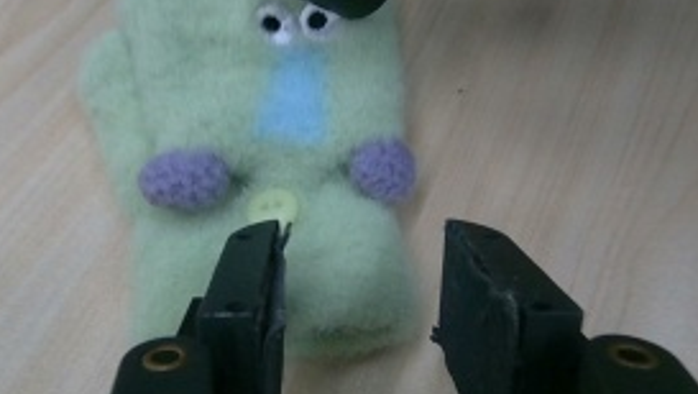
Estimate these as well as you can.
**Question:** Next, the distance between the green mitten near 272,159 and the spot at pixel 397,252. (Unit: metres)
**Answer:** Approx. 0.034 m.

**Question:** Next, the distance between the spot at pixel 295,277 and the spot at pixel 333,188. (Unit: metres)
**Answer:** Approx. 0.024 m.

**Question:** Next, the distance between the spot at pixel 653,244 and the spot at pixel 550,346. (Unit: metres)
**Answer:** Approx. 0.080 m.

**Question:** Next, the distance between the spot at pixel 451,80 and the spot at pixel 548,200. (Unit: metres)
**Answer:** Approx. 0.042 m.

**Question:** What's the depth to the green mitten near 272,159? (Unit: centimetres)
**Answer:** Approx. 12.2 cm.

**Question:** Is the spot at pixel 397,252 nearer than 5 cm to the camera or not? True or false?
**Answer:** False.

